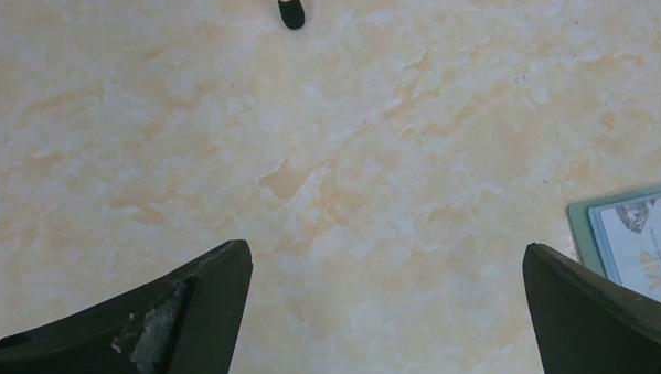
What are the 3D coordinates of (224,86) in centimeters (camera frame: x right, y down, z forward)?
(-8.8, -8.5, 41.6)

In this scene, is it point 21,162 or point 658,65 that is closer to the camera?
point 658,65

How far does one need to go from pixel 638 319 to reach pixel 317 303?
29.3 cm

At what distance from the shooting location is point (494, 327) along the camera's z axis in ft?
1.09

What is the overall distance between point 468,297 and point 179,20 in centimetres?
34.2

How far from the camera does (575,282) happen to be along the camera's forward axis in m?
0.10

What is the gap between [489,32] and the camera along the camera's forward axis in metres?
0.39

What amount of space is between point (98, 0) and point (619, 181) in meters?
0.48

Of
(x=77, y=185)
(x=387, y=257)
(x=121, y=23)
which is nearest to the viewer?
(x=387, y=257)

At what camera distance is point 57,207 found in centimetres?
41.2

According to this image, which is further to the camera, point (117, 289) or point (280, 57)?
point (280, 57)

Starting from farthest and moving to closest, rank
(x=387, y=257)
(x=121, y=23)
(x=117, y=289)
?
(x=121, y=23), (x=117, y=289), (x=387, y=257)

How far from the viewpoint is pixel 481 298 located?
339 millimetres

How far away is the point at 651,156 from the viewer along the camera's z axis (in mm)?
343

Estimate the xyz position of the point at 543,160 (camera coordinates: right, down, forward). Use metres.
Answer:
(0.166, -0.021, 0.356)

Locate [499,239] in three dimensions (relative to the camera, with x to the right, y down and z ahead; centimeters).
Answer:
(12.7, 4.0, 34.7)

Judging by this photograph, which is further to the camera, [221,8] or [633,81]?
[221,8]

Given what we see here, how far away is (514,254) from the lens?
13.49 inches

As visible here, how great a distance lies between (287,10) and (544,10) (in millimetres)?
216

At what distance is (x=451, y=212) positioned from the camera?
35.8 cm

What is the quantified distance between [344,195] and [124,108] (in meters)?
0.21

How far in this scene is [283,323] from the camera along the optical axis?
0.36m

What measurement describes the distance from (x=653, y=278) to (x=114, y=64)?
469 millimetres
